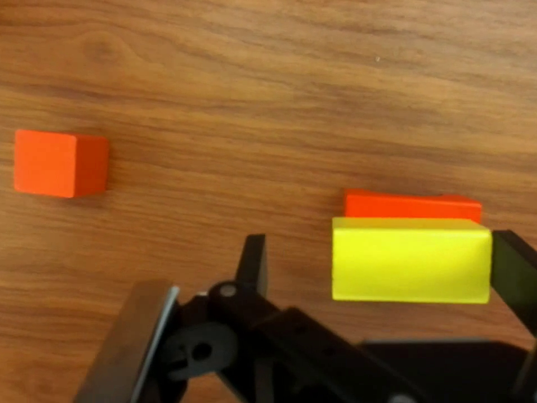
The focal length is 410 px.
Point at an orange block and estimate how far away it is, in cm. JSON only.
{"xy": [60, 160], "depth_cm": 19.6}
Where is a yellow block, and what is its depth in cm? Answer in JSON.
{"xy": [405, 259], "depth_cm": 15.1}
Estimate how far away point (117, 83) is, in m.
0.222
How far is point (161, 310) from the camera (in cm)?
10.2
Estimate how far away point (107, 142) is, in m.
0.223
